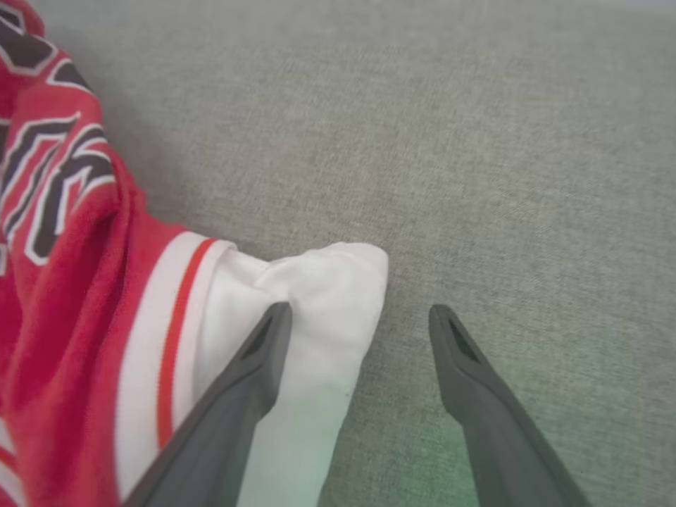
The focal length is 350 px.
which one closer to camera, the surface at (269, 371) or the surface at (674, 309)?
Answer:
The surface at (269, 371).
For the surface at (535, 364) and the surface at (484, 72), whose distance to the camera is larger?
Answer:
The surface at (484, 72).
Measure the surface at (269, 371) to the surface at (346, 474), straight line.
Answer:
5.1 cm.
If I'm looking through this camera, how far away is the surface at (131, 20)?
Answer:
21.3 cm.
